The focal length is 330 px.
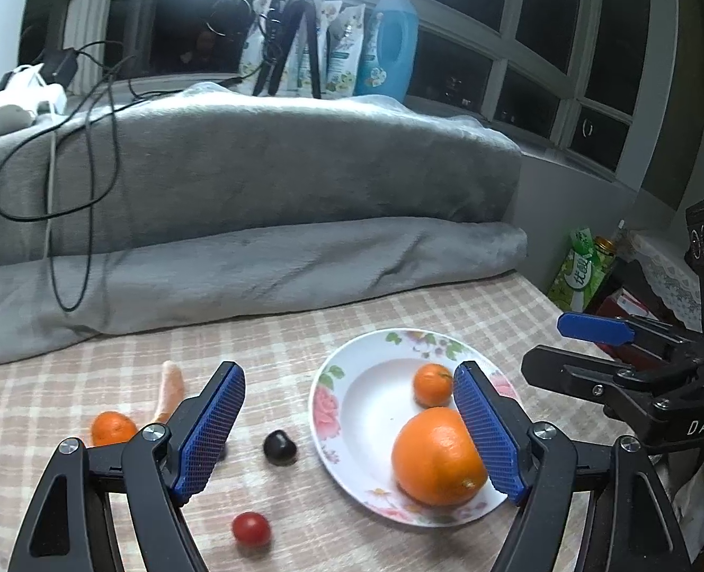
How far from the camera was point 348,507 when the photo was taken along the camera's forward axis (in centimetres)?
18.7

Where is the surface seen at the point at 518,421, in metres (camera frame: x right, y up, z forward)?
(0.047, -0.039, 0.079)

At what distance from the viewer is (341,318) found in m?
0.34

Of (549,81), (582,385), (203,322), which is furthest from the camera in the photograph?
(549,81)

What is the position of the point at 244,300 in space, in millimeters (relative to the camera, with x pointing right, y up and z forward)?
(-103, -14, 301)

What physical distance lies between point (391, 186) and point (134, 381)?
338mm

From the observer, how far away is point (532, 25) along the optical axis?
103.3cm

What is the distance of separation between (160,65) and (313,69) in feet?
2.46

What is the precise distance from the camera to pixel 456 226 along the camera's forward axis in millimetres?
425

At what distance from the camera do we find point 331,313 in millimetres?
347

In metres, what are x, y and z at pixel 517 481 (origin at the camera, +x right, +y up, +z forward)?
(0.040, -0.048, 0.062)

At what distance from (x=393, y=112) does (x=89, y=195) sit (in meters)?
0.34

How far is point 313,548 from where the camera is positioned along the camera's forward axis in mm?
157

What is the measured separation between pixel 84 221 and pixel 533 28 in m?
1.86

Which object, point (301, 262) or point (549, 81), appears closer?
point (301, 262)

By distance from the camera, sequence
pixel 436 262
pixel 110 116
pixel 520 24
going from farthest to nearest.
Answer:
pixel 520 24 → pixel 436 262 → pixel 110 116

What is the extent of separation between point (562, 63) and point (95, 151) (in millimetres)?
2091

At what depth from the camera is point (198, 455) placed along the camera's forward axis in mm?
73

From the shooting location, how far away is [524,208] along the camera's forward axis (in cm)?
51.0

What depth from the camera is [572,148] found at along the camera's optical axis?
1.54 metres

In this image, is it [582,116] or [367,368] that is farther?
[582,116]

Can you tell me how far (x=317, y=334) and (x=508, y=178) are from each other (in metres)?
0.36

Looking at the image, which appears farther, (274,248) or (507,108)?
(507,108)
